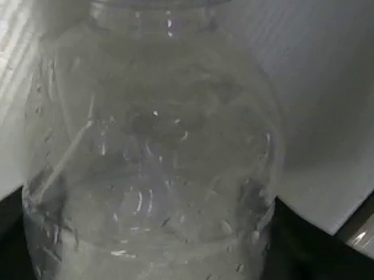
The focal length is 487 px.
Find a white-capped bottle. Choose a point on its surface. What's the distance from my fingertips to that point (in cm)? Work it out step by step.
Where the fingertips would meet: pixel (150, 184), depth ~ 14.9 cm
White-capped bottle: pixel (152, 200), depth ~ 10.6 cm
Ahead = object depth - fingertip depth = 10.6 - 14.9 = -4.3 cm
Right of the fingertips ~ 0.2 cm
Down from the fingertips ~ -0.1 cm
Total distance = sqrt(ahead**2 + right**2 + down**2) = sqrt((-4.3)**2 + 0.2**2 + (-0.1)**2) = 4.3 cm
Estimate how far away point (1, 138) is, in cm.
15.0
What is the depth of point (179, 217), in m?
0.106
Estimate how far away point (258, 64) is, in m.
0.140
